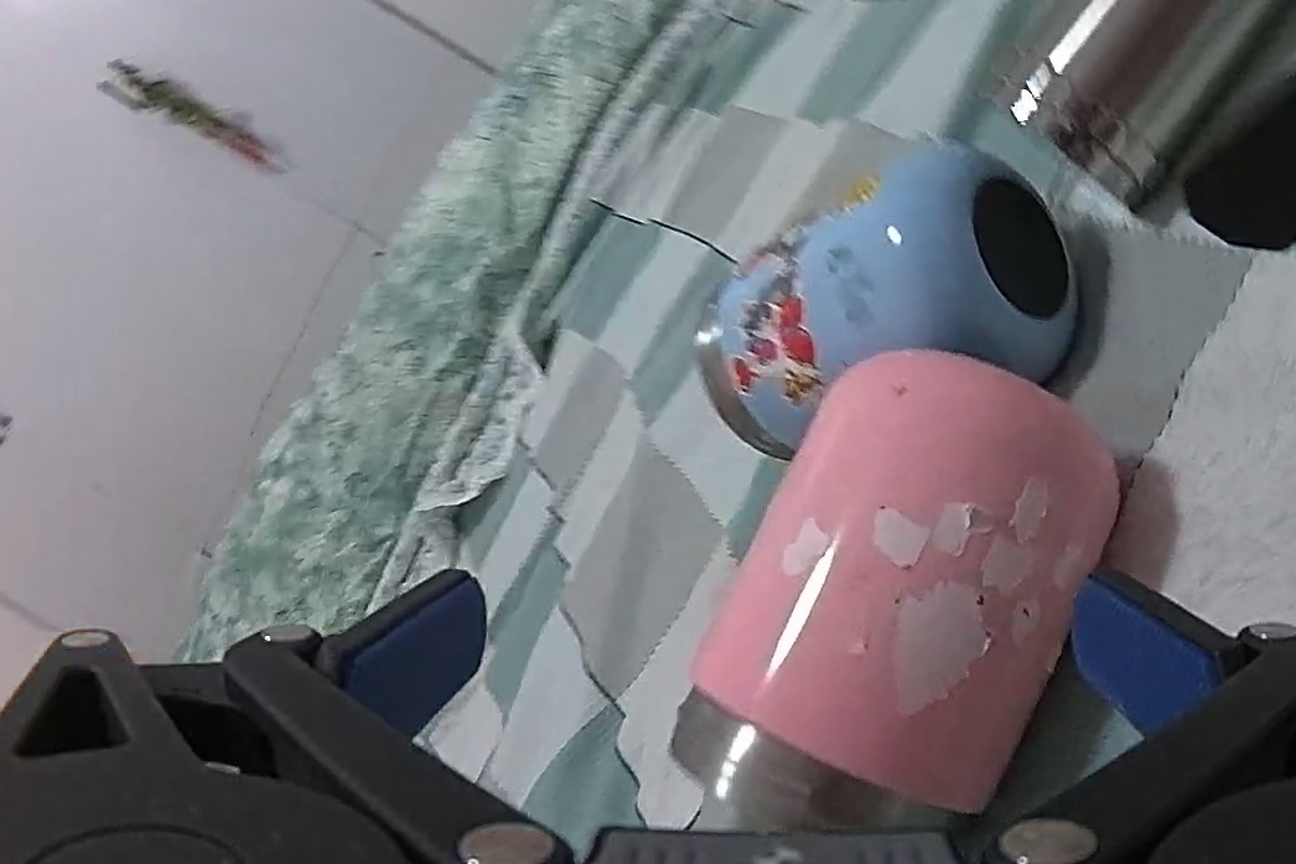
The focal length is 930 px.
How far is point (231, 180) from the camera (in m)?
1.77
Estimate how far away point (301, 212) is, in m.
1.84
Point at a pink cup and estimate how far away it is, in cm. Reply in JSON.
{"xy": [910, 586], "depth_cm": 19.2}
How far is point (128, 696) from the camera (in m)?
0.07
